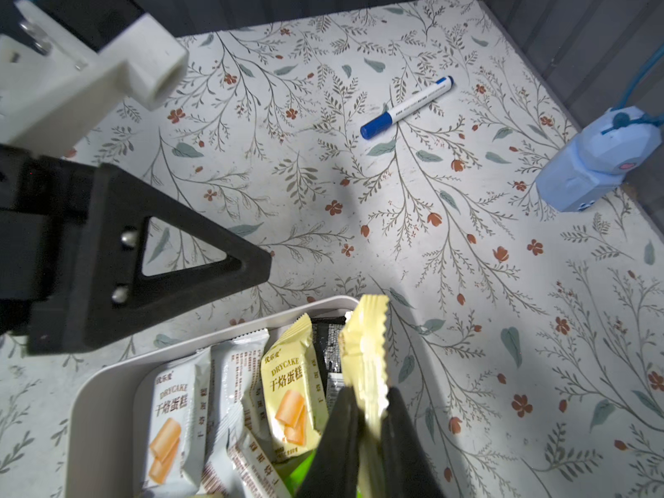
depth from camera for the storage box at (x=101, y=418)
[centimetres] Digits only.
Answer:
17.8
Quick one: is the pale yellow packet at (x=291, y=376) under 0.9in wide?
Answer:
no
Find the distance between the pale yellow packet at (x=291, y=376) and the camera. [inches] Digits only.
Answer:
8.0
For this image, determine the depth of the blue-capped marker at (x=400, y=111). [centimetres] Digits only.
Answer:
34.1
